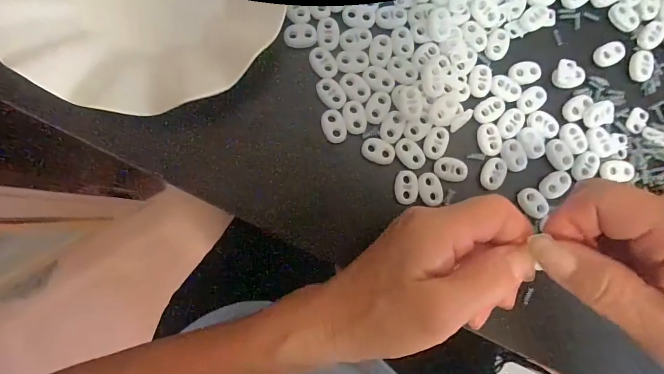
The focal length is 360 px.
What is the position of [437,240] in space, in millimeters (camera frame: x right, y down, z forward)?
(50, 26, 173)

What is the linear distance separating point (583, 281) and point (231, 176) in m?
0.20

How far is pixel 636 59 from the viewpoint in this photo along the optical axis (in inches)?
10.46

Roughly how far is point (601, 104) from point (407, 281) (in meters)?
0.20

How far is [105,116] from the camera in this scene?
0.21 m

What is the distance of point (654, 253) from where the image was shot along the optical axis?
15.0cm

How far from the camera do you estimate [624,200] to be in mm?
157

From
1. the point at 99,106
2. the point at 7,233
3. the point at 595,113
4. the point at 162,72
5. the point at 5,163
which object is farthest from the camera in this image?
the point at 7,233

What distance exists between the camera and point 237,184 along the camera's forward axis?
235 mm

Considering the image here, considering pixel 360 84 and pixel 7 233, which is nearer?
pixel 360 84

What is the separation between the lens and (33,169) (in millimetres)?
500

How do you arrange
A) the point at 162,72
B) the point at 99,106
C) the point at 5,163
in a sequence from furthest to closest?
the point at 5,163 → the point at 162,72 → the point at 99,106

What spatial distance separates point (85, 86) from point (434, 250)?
0.713 ft

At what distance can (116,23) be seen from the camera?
0.770 ft

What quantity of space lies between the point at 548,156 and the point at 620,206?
103 millimetres

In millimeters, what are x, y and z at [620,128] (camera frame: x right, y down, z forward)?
(209, -42, 262)

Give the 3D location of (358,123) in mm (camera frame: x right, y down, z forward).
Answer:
(18, -42, 242)

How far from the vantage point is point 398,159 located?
0.24 metres

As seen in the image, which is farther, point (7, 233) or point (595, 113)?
point (7, 233)

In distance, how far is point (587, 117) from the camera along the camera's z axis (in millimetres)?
253

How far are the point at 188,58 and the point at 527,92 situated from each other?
231mm
